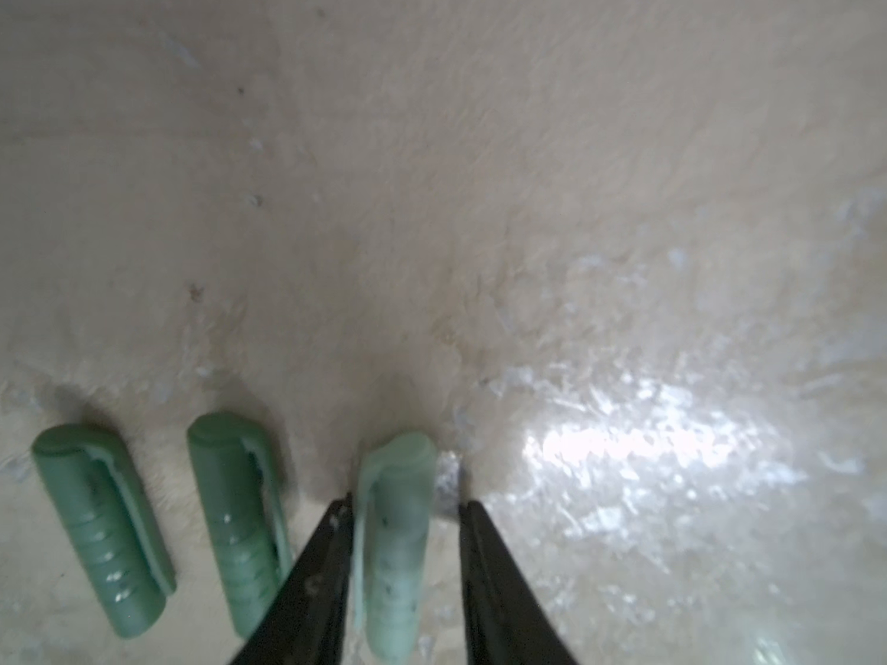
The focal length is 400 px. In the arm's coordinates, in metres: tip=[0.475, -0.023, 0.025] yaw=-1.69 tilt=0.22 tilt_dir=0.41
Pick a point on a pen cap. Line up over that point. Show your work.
Pen cap: at (393, 546)
Going straight down, the gripper lands at: (402, 528)
Error right in the image ~ 0.000 m
Error up in the image ~ 0.004 m
Image right, in the arm's axes = (cos(yaw), sin(yaw)) = (cos(-1.69), sin(-1.69)) = (-0.119, -0.993)
Image up, in the arm's axes = (-sin(yaw), cos(yaw)) = (0.993, -0.119)
Move = error right * image right + error up * image up = 0.000 * (-0.119, -0.993) + 0.004 * (0.993, -0.119) = (0.004, 0.000) m
New position = tip + move = (0.475, -0.023) + (0.004, 0.000) = (0.479, -0.023) m
Distance to move = sqrt(0.004**2 + 0.000**2) = 0.004 m
Lined up before the move (within 0.02 m)? 0.004 < 0.02, so yes
